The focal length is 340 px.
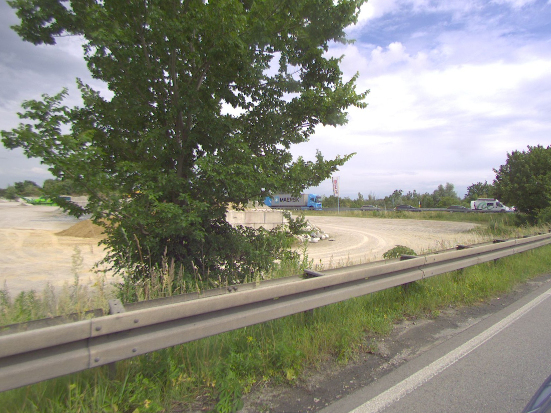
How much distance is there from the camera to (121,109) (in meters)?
5.33

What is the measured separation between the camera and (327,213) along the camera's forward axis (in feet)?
229

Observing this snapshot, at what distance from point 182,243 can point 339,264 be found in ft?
39.6

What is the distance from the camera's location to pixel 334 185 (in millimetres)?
69719

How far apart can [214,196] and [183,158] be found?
1.26 m

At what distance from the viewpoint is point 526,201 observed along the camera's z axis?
115 ft

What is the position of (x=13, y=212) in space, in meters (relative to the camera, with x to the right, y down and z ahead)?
(-48.93, 1.11, 66.12)

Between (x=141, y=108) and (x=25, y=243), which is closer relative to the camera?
(x=141, y=108)

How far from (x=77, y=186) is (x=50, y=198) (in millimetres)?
594

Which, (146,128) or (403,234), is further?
(403,234)

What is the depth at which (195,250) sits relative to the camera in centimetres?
556

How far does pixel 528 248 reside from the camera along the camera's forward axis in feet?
29.6

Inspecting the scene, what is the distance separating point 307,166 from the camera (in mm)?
6437

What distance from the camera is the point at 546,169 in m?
31.8

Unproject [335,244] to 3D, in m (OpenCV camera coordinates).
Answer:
(4.54, 2.72, 25.41)

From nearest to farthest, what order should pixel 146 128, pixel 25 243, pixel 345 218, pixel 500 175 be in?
1. pixel 146 128
2. pixel 25 243
3. pixel 500 175
4. pixel 345 218

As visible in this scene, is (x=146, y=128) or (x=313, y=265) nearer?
(x=146, y=128)

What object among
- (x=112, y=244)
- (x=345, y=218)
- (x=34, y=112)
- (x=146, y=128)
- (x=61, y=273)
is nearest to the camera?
(x=34, y=112)

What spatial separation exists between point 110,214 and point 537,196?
38.1m

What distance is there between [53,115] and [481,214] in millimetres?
65871

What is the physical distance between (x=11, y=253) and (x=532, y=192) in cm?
4460

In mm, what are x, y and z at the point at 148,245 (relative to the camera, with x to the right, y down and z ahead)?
(-1699, 507, 4689)

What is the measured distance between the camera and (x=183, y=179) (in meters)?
5.10
